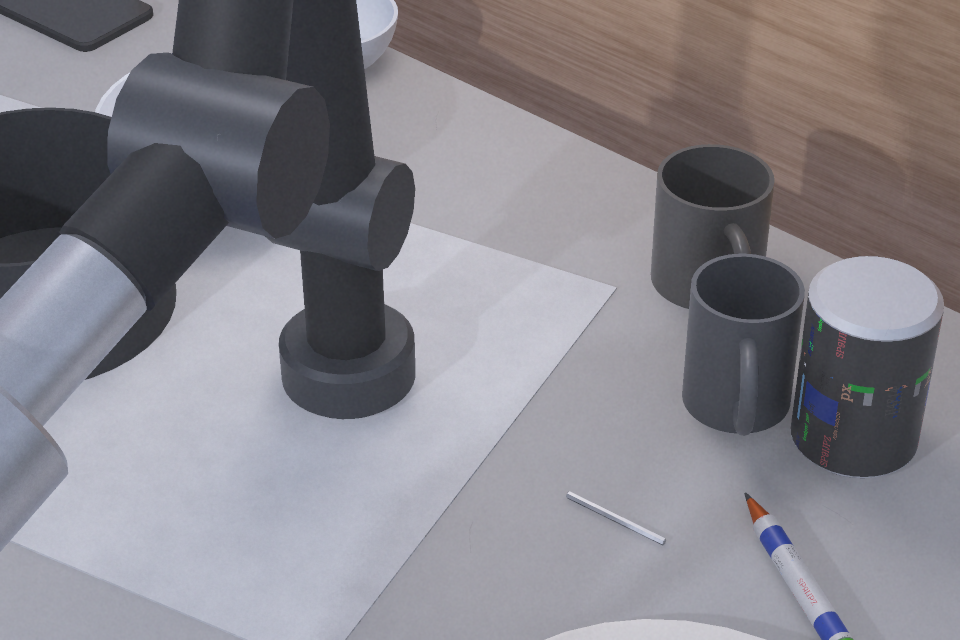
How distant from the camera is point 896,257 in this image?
1.367m

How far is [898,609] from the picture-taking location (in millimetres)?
1022

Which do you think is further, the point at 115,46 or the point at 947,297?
the point at 115,46

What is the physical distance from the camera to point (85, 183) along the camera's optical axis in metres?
1.262

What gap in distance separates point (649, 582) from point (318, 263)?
258mm

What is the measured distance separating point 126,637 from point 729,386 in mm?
369

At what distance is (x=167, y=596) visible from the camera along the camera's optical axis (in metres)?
1.029

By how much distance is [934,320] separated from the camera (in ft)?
3.419

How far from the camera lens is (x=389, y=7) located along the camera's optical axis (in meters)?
1.450

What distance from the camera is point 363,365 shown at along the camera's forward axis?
1.124 meters

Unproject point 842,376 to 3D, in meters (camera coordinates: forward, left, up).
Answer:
(1.055, -0.200, -0.031)

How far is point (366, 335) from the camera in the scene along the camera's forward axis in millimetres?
1122

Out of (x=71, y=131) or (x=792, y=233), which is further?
(x=792, y=233)

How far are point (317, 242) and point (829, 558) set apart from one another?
0.332m

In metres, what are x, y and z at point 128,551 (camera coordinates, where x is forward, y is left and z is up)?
(1.055, 0.194, -0.127)

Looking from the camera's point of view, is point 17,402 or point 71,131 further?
point 71,131

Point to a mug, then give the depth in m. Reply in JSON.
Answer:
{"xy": [742, 353], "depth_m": 1.075}

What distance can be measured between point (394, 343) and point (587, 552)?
7.07 inches
